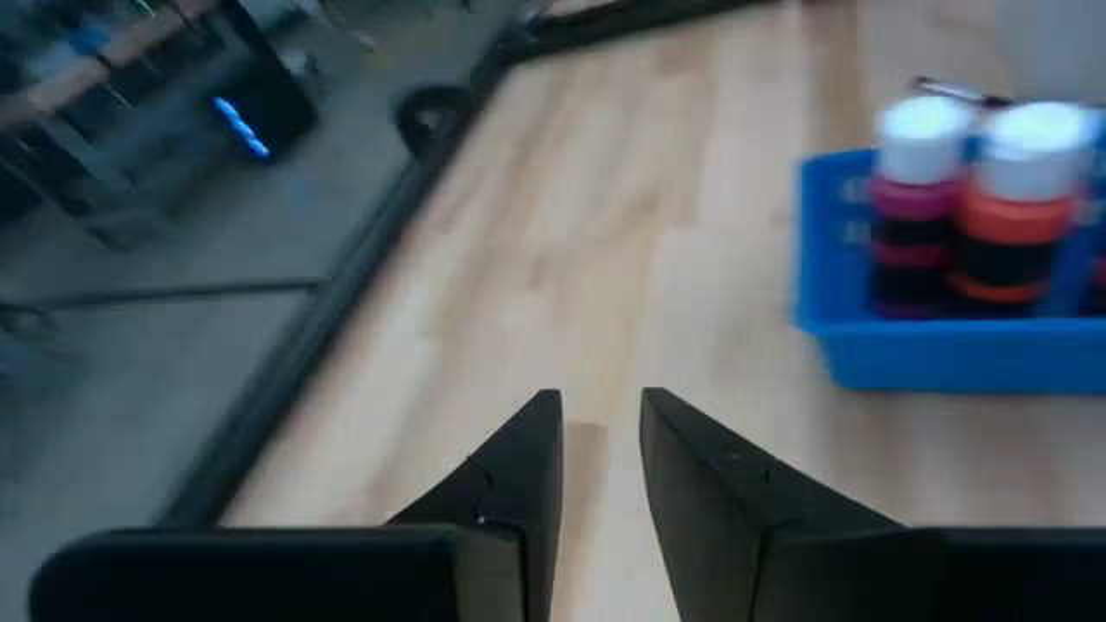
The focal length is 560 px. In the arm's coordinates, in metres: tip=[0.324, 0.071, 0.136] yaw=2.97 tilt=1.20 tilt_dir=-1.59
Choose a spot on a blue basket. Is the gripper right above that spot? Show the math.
Blue basket: at (1039, 353)
Going straight down, the gripper lands: below the image
Offset right in the image: about 0.128 m
Offset up in the image: about 0.065 m
Image right, in the arm's axes = (cos(yaw), sin(yaw)) = (cos(2.97), sin(2.97)) = (-0.985, 0.171)
Image up, in the arm's axes = (-sin(yaw), cos(yaw)) = (-0.171, -0.985)
Move = offset right * image right + offset up * image up = 0.128 * (-0.985, 0.171) + 0.065 * (-0.171, -0.985) = (-0.137, -0.042) m
Goal = tip + move = (0.324, 0.071) + (-0.137, -0.042) = (0.187, 0.029) m
Distance to move = sqrt((-0.137)^2 + (-0.042)^2) = 0.143 m
Lined up (within 0.02 m)? 0.143 >= 0.02, so no
